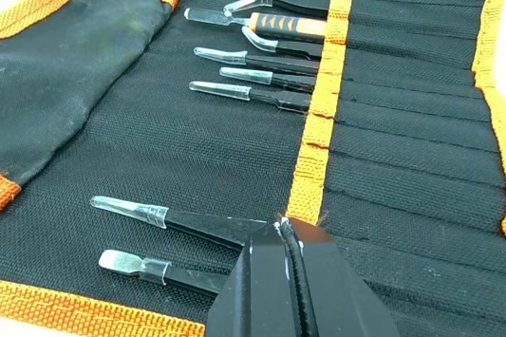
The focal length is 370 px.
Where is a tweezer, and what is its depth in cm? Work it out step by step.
Pixel: (278, 64)
Opposite edges: (193, 51), (318, 69)
Apparent size = sqrt((318 - 193)**2 + (69 - 51)**2) = 126 px
Real size ~ 5.9 cm
Distance = focal length * real size / apparent size = 370 * 5.9 / 126 = 17.3 cm
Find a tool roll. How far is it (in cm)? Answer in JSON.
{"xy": [69, 104], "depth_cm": 14.1}
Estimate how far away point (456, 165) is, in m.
0.127
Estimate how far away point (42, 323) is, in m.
0.096
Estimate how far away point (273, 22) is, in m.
0.181
